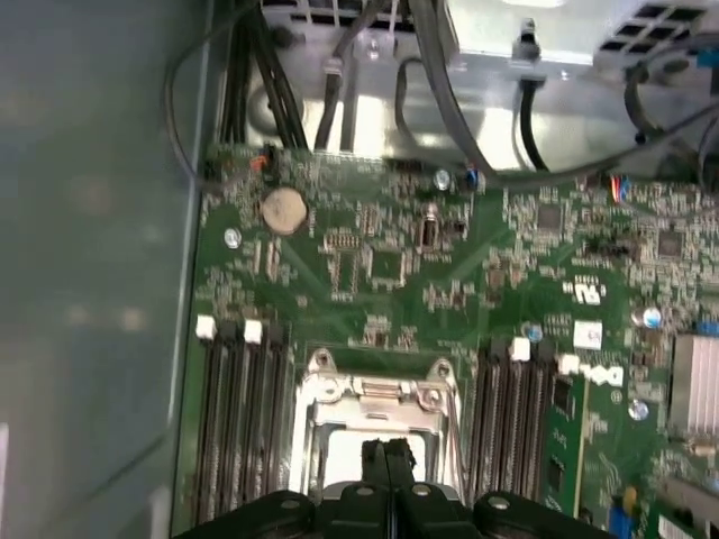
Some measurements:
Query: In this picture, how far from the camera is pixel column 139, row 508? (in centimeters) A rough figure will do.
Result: 18
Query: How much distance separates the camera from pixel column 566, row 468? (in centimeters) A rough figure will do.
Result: 18
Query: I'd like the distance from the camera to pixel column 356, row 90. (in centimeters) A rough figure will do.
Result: 22
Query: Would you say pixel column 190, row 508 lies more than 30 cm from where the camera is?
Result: No.
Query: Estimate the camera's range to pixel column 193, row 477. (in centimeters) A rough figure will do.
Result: 20
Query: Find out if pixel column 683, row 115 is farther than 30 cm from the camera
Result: No.
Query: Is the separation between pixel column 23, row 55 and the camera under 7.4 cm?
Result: No.
